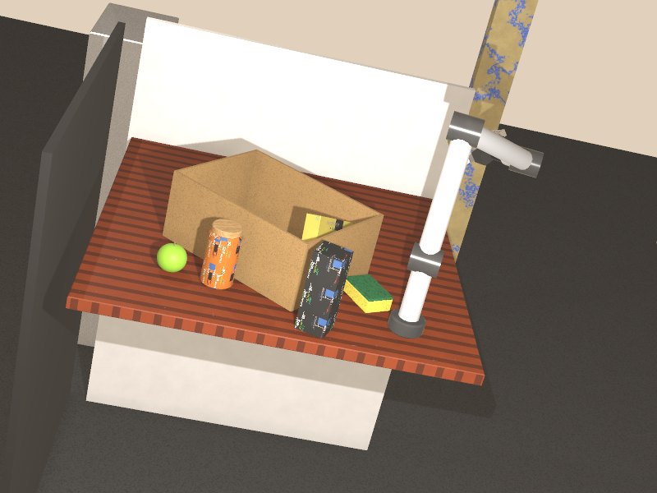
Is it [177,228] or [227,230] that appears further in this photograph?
[177,228]

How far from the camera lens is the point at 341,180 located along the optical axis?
3.17 meters

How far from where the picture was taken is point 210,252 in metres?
2.40

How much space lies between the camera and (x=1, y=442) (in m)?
3.22

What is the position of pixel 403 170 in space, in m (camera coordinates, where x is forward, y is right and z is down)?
(3.156, 0.216, -0.218)

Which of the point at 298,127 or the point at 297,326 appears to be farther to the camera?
the point at 298,127

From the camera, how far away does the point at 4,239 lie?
14.050 feet

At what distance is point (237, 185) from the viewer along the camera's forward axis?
108.56 inches

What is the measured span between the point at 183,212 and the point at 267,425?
3.941ft

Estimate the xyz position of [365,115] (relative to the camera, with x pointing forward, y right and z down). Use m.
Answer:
(3.080, 0.105, -0.368)

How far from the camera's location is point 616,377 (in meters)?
4.42

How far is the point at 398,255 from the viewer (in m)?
2.80

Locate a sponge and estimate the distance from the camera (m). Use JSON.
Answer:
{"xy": [368, 293], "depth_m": 2.501}

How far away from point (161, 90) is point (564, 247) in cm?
298.3

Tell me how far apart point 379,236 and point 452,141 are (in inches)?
24.31

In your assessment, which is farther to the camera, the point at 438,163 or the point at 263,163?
the point at 438,163

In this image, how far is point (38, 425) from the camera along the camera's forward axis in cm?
278.8

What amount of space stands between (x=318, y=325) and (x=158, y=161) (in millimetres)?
878
